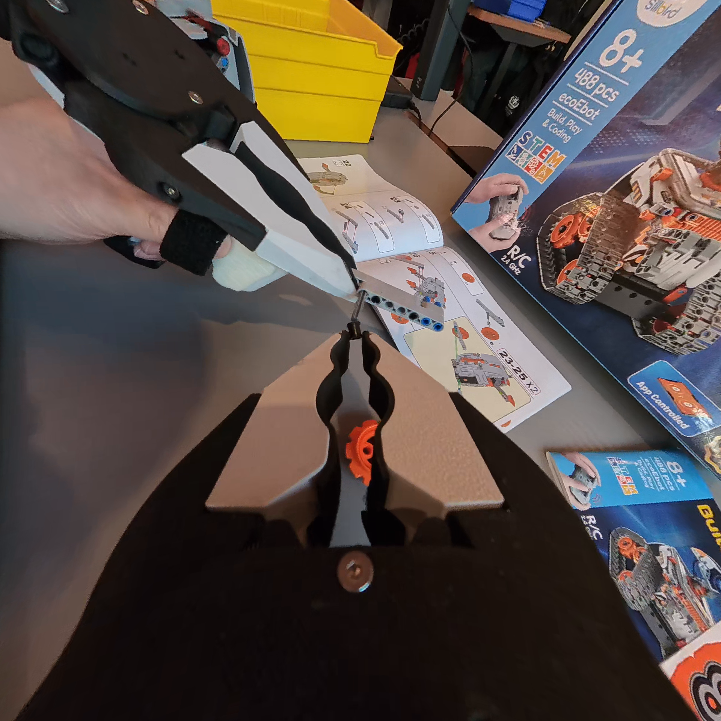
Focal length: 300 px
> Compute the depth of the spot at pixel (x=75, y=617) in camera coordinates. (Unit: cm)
12.3cm
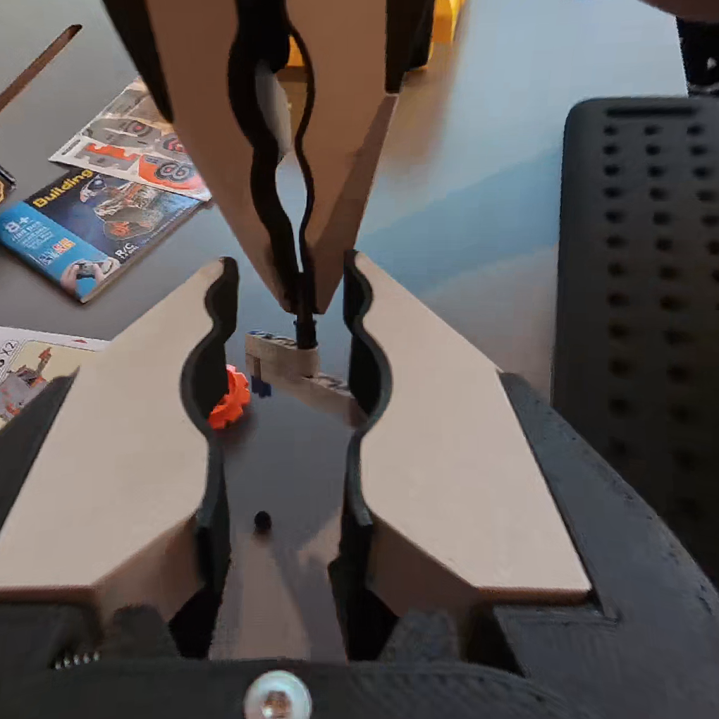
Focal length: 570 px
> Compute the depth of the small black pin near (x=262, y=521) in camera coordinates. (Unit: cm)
27.1cm
